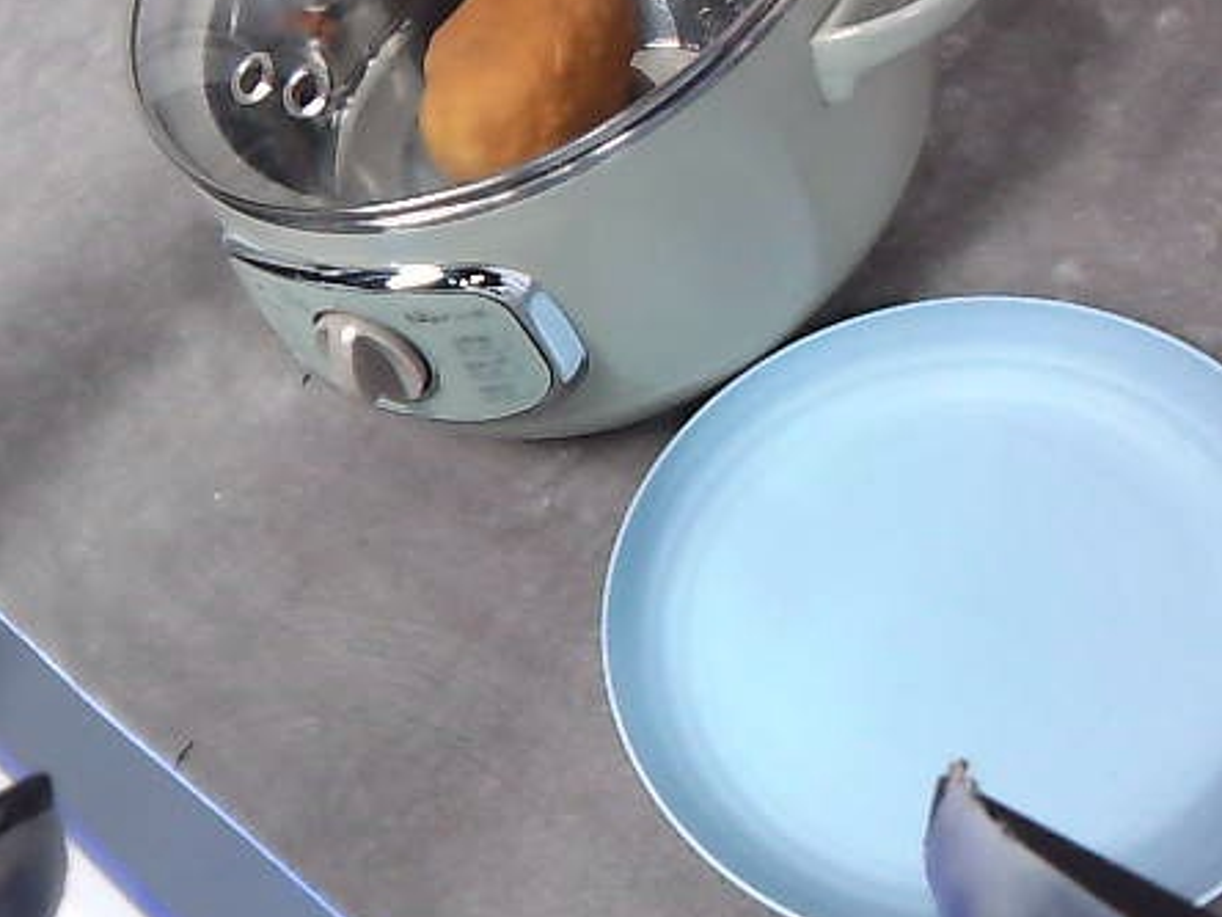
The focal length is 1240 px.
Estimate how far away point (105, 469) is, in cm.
53.1
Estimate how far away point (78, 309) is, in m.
0.583
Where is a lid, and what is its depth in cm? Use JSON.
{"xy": [287, 23], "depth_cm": 46.3}
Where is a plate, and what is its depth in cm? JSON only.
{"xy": [1008, 532], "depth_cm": 37.3}
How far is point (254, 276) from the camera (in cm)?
39.0
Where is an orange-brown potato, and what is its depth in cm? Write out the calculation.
Position in the image: (529, 61)
Edges: (424, 99), (633, 9)
Size in the image = sqrt((633 - 424)^2 + (99 - 9)^2) = 228 px
Actual size ≈ 7.5 cm
Distance = focal length * actual size / size in the image = 1240 * 7.5 / 228 = 40.8 cm
